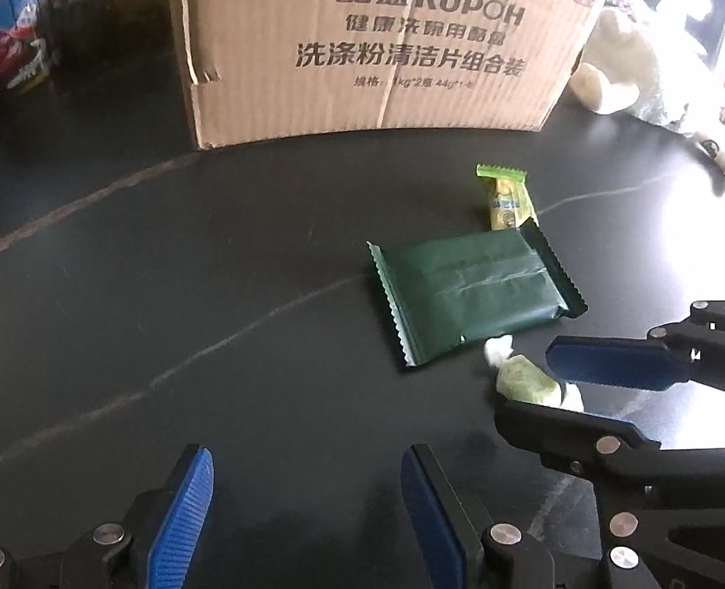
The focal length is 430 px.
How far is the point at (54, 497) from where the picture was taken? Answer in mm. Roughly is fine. 107 millimetres.
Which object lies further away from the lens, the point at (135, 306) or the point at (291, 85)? The point at (291, 85).
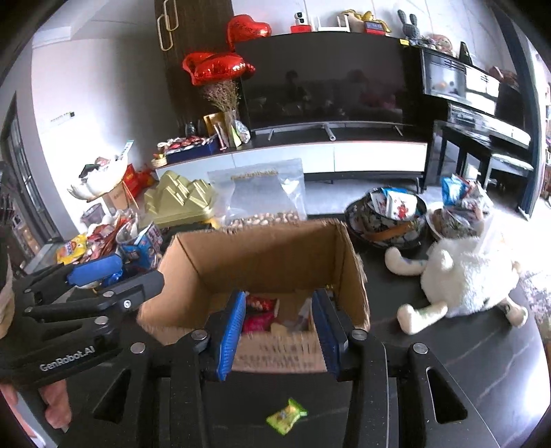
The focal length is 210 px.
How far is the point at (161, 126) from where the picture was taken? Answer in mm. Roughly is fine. 2585 millimetres.
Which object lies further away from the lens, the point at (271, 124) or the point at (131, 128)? The point at (131, 128).
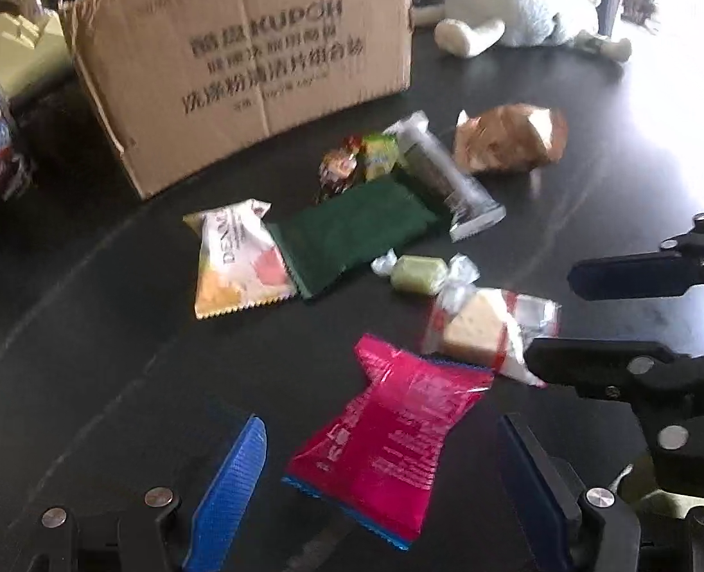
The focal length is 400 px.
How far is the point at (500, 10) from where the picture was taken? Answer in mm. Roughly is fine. 348 millimetres.
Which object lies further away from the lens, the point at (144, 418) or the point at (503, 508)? The point at (144, 418).
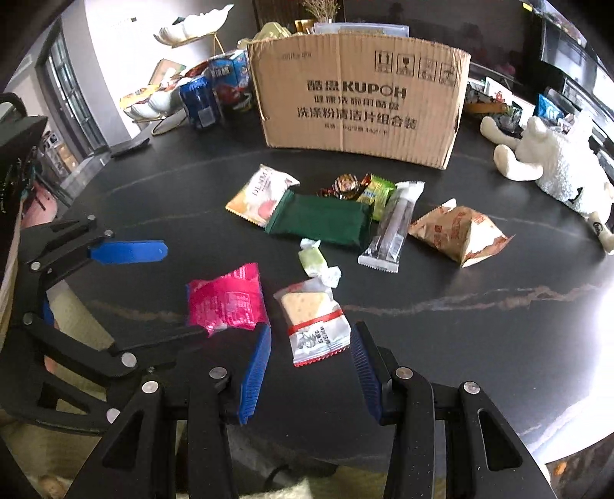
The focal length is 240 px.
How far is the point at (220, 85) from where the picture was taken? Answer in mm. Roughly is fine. 341 millimetres.
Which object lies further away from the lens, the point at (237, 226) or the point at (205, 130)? The point at (205, 130).
